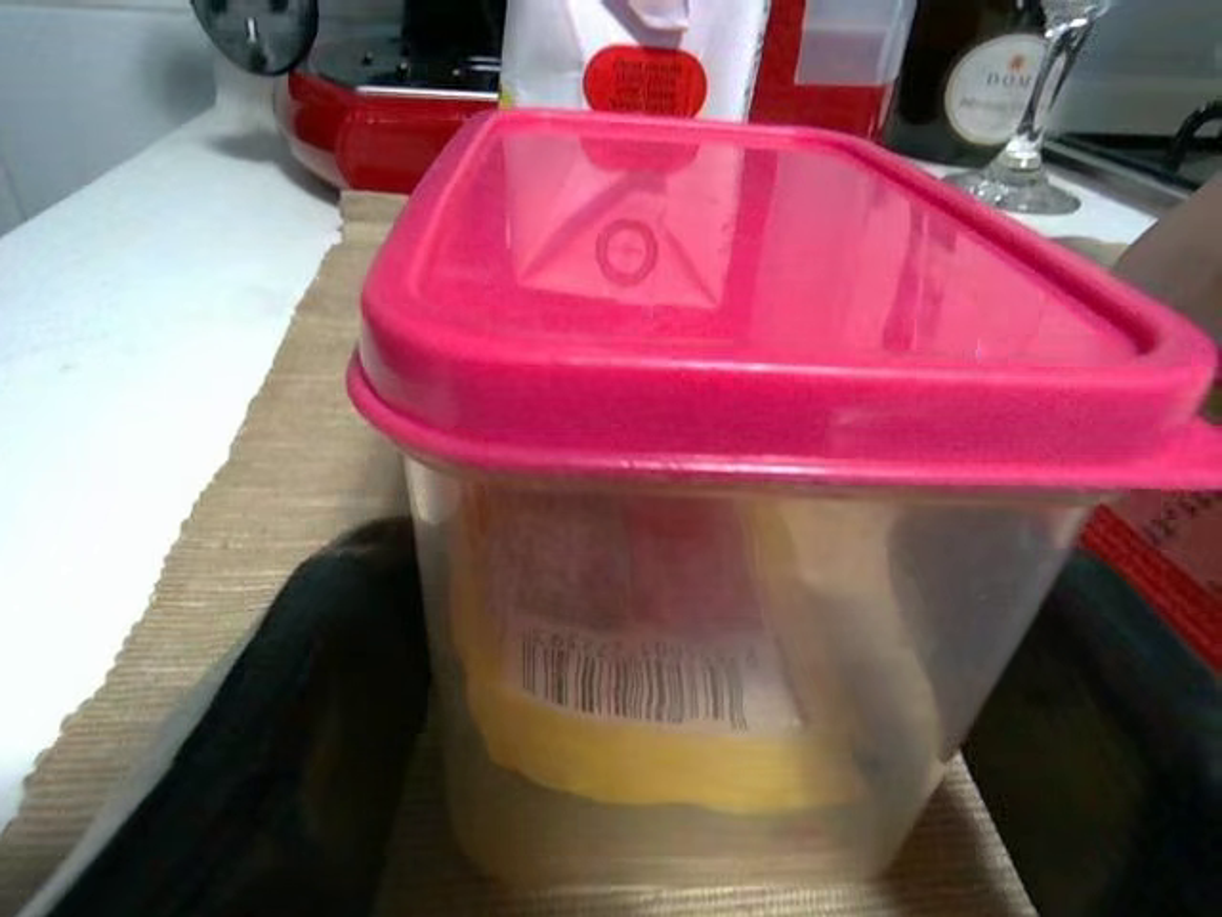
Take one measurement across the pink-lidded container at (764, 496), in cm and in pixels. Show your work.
True size: about 5.2 cm
Opposite edges: (411, 496), (1108, 496)
Size in the image = 1108 - 411 = 697 px
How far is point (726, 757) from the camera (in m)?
0.075
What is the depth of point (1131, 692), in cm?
6.2
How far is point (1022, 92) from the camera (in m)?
0.397
